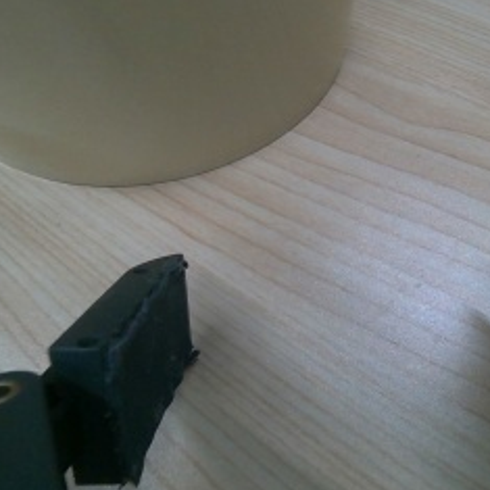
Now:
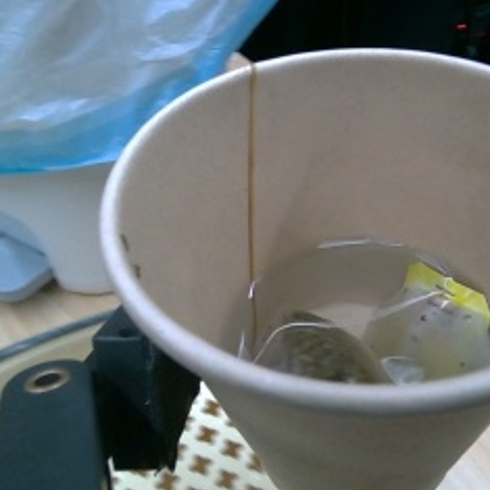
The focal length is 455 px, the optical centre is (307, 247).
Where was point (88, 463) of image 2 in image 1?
on the gripper
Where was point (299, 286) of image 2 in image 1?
out of view
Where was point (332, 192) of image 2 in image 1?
out of view
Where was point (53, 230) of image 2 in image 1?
out of view
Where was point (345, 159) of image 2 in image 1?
out of view
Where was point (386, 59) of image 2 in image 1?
out of view
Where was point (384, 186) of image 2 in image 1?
out of view
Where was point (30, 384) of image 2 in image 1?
on the gripper
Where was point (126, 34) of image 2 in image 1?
out of view
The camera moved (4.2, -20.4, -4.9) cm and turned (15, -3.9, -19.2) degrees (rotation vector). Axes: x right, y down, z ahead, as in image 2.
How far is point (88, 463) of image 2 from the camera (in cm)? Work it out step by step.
In image 1: it moves with the camera, so can't triangulate
Depth ≈ 5.1 cm
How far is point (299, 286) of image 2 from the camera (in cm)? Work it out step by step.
In image 1: out of view, so can't triangulate
Depth ≈ 14.7 cm
